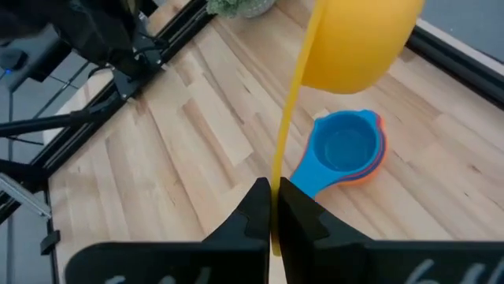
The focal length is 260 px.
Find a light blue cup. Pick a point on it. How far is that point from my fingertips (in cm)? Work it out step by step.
Where the fingertips would meet: pixel (274, 186), depth ≈ 10.9 cm
Light blue cup: pixel (342, 150), depth ≈ 30.9 cm
Forward = object depth − fingertip depth = 30.9 − 10.9 = 20.0 cm
Right of the fingertips ≈ 10.3 cm
Down from the fingertips ≈ -1.0 cm
Straight-line distance = √(forward² + right² + down²) = √(20.0² + 10.3² + (-1.0)²) = 22.5 cm
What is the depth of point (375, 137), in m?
0.271
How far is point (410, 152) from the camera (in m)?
0.302
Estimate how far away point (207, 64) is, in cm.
49.8
